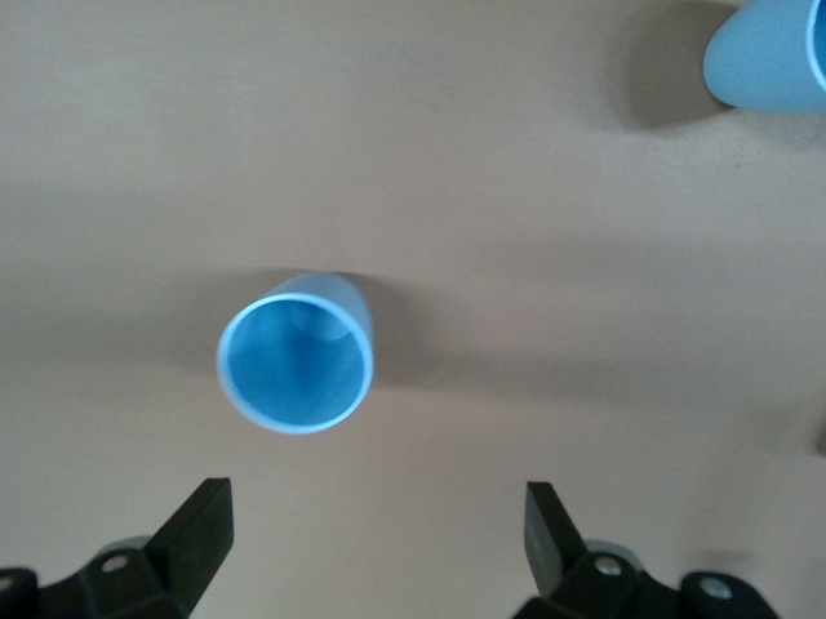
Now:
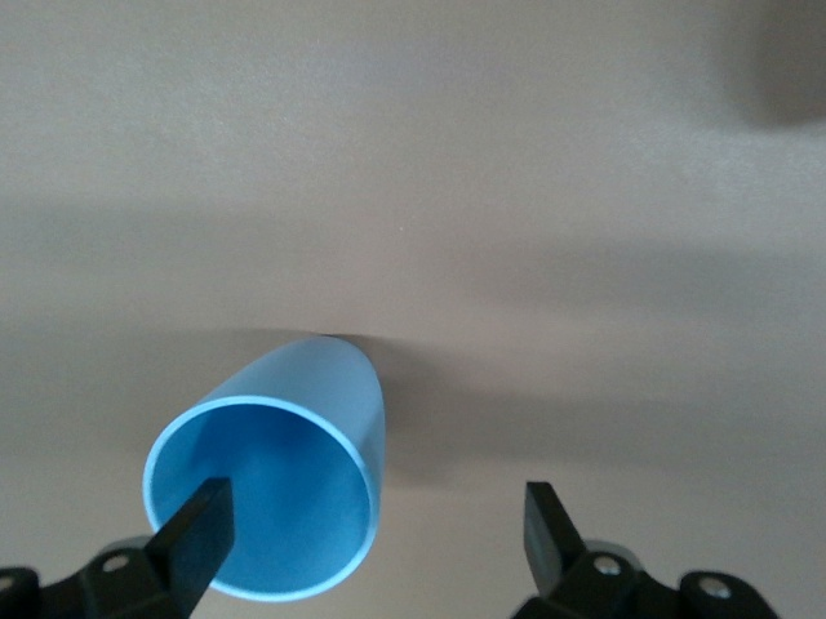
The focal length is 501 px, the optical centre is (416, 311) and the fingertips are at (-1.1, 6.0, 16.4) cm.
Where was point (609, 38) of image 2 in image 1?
[528, 62]
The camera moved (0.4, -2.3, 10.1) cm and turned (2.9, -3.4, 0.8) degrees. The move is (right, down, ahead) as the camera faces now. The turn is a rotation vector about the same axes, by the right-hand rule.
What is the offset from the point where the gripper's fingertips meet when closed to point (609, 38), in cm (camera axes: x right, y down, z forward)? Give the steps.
Match in image 1: (528, 62)
Lens distortion: small
Corrected for the turn = (528, 62) rotated by (-2.9, 3.4, -0.8) degrees = (553, 88)
Shift in x = 553 − 609 = -56 px
Pixels from centre = 553 − 416 = 137 px
Depth = (focal length × move right − pixels from centre × move ahead) ÷ shift = (501 × 0.4 − 137 × 10.1) ÷ (-56) = (200.4 − 1383.7) ÷ (-56) = -1183.3 ÷ (-56) = 21.1 cm
Right of the camera ≈ 8.2 cm
Down from the camera ≈ -11.7 cm
Offset = (right, down, depth) − fingertips = (8.2, -11.7, 21.1) − (-1.1, 6.0, 16.4) = (9.3, -17.7, 4.7) cm
Between the fingers? no
